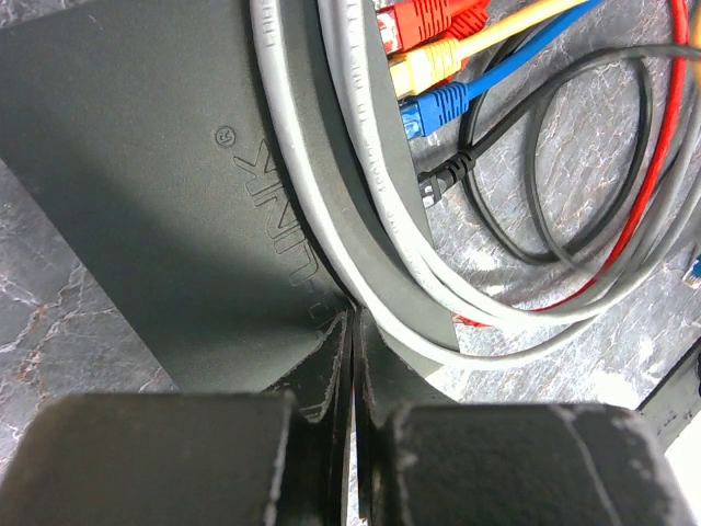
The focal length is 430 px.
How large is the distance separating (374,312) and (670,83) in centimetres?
23.2

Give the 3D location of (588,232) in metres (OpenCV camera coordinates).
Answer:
(0.139, -0.019, 0.255)

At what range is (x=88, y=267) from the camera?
11.1cm

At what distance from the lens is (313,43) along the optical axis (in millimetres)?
120

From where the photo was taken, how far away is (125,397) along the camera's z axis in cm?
3.4

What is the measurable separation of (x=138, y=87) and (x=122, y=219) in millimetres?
34

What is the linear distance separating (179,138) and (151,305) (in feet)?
0.15

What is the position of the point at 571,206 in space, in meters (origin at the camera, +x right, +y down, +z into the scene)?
(0.119, -0.032, 0.237)

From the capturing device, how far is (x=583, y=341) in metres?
0.30

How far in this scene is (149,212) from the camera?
0.12 m

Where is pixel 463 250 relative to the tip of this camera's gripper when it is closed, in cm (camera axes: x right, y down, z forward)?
(5.3, -2.5, 5.7)

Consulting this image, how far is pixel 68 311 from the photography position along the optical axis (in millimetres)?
130

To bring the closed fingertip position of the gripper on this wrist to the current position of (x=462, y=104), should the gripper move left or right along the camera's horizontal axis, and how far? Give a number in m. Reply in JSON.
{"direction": "right", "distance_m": 0.040}

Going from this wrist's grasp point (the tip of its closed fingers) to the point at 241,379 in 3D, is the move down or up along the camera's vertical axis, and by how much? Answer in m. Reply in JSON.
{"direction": "down", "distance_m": 0.020}

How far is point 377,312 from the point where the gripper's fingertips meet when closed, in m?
0.01

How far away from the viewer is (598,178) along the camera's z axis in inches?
9.50

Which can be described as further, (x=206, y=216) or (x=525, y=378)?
(x=525, y=378)

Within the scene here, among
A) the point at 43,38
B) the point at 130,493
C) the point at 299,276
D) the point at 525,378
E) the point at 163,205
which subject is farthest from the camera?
the point at 525,378

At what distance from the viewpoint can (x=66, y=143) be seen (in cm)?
10.2

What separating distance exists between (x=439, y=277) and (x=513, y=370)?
13.5cm

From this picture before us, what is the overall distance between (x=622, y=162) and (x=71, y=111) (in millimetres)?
268

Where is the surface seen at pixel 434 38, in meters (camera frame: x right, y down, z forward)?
(0.027, -0.077, 0.146)

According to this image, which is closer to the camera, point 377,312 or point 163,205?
point 163,205

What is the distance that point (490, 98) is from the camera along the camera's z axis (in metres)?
0.18

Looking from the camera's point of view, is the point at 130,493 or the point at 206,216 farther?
the point at 206,216

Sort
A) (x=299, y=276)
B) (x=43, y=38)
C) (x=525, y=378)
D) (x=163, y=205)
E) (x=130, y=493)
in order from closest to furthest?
(x=130, y=493), (x=43, y=38), (x=163, y=205), (x=299, y=276), (x=525, y=378)

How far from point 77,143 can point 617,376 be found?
1.272 ft
